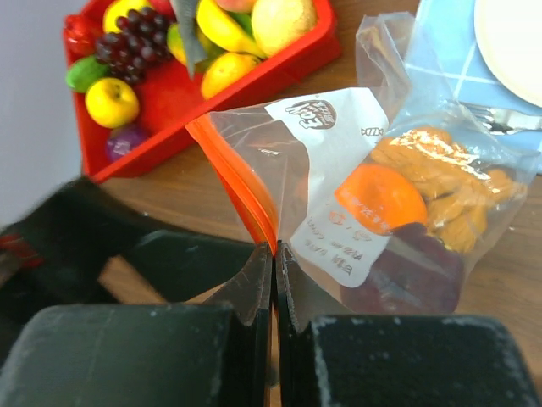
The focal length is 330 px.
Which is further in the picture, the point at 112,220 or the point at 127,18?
the point at 127,18

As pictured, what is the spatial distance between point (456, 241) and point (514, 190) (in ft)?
0.224

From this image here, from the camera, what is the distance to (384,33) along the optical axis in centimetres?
34.5

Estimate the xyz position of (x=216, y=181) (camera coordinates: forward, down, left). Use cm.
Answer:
(48.7, -4.0, 9.0)

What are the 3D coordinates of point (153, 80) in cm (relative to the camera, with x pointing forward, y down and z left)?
(55.0, -21.2, 20.6)

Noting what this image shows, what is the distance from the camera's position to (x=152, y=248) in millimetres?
201

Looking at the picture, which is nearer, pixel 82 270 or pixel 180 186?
pixel 82 270

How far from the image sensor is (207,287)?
21.8 cm

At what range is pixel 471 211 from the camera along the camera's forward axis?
0.277 meters

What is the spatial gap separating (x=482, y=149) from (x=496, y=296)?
0.137 meters

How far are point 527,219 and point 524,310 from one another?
0.082m

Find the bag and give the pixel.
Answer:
(339, 170)

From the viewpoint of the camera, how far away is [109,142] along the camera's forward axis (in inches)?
20.16

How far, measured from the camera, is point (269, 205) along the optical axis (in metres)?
0.134

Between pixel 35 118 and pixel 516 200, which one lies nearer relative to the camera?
pixel 516 200

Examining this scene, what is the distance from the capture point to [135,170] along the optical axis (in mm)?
539

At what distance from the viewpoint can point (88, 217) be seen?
18.8 centimetres
